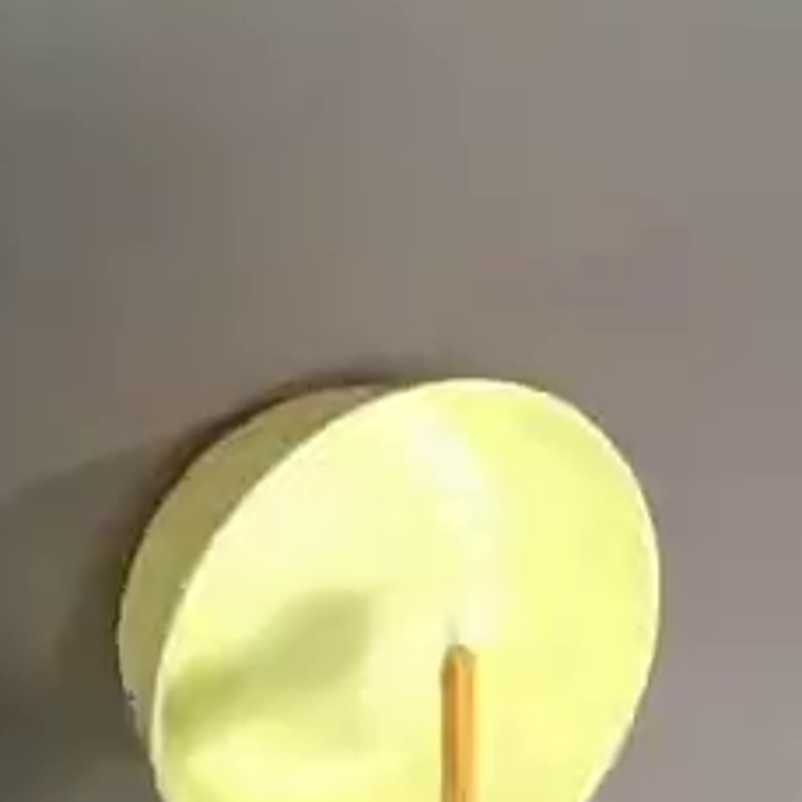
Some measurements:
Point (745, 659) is 0.0 centimetres above the tabletop.
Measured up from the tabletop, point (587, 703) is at 3.9 centimetres.
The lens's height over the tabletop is 24.7 centimetres.
